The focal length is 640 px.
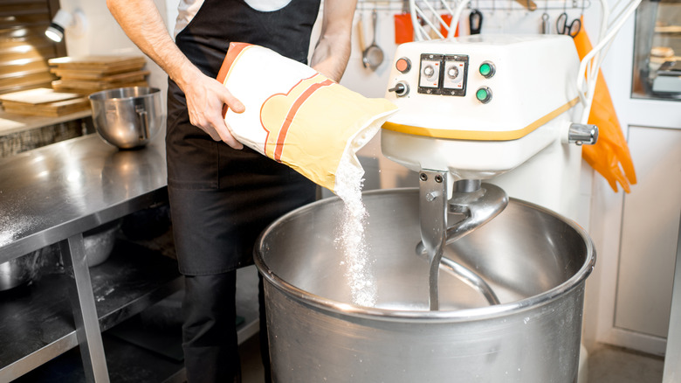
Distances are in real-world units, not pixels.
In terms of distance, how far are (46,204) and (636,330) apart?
172cm

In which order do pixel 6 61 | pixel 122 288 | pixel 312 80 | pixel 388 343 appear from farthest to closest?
pixel 6 61 > pixel 122 288 > pixel 312 80 > pixel 388 343

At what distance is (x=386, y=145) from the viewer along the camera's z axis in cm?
122

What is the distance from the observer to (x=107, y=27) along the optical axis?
2.29m

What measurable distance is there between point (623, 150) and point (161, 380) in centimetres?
142

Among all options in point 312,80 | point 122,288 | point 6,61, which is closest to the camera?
point 312,80

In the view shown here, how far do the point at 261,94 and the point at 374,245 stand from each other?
468 mm

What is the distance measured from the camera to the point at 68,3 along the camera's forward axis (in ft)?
7.54

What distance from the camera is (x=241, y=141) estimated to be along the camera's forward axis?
1148mm

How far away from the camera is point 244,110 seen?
3.64 ft

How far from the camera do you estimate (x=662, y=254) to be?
186cm

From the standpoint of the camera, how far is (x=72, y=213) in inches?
57.5

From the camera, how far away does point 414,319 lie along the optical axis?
882 mm

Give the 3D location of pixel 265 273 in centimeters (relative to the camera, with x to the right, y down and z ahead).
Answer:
(-12, 13, 104)

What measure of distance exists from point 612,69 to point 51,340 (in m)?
1.60

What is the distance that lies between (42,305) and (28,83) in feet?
2.91

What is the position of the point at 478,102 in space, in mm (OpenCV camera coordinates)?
(238, -152, 1098)

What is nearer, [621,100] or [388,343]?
[388,343]

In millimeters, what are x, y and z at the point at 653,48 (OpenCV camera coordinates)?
(842, -384, 1721)

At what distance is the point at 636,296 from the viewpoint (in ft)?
6.34

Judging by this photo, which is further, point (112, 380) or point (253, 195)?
point (112, 380)

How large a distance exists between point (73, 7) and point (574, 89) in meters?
1.79

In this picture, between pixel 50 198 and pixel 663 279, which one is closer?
pixel 50 198
